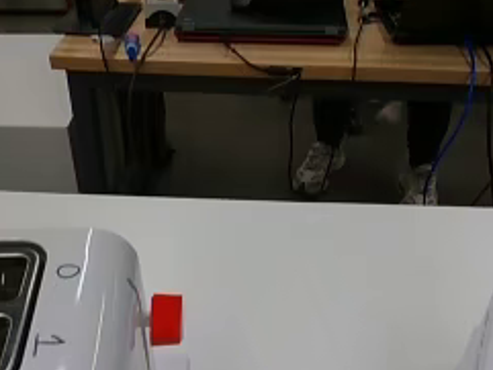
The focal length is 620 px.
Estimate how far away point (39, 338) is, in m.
0.301
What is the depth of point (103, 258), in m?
0.346
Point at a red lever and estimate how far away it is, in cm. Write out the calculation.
Location: (166, 319)
Opposite edges: (165, 295), (165, 344)
Size in the image = 344 - 295 = 49 px
Real size: about 2.6 cm
Depth = focal length * real size / size in the image = 620 * 2.6 / 49 = 32.9 cm
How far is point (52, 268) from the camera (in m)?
0.339
